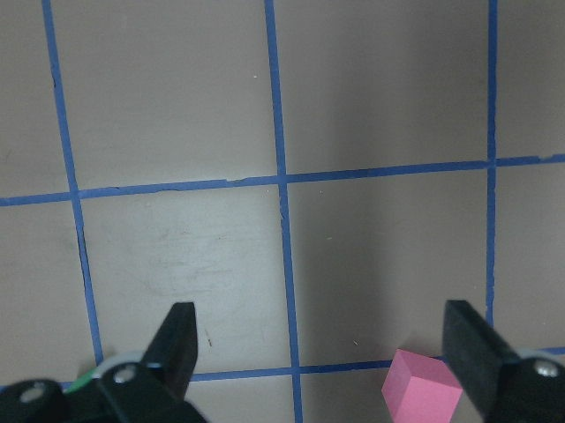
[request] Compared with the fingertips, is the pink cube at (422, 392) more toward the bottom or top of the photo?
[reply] bottom
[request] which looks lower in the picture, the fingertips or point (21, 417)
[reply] point (21, 417)
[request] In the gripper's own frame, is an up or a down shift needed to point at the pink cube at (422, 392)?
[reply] down
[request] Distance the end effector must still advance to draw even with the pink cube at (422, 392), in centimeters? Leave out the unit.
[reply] 25
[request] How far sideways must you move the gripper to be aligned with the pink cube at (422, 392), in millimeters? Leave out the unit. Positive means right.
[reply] 127
